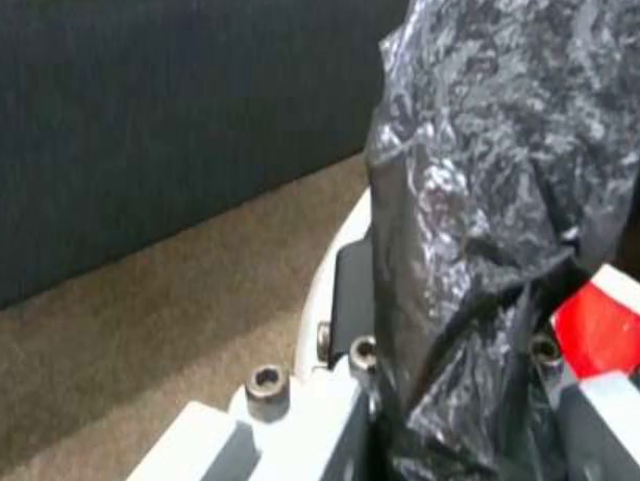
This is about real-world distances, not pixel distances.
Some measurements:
Input: I'd like to know the distance between point (84, 382) and point (50, 451). Roughly is fine.
Output: The distance from point (84, 382) to point (50, 451) is 0.05 m.
Input: How far away does point (281, 277) sit from the point where this was shot? Roughly is fine.
Output: Relative to the camera, point (281, 277) sits at a depth of 0.59 m.
Input: Check whether the distance from the camera to point (84, 382) is below 0.2 m.
Output: no
Input: Tell me the distance from the viewpoint to point (16, 135). Roughly is fine.
Output: Seen from the camera, point (16, 135) lies at a depth of 0.26 m.
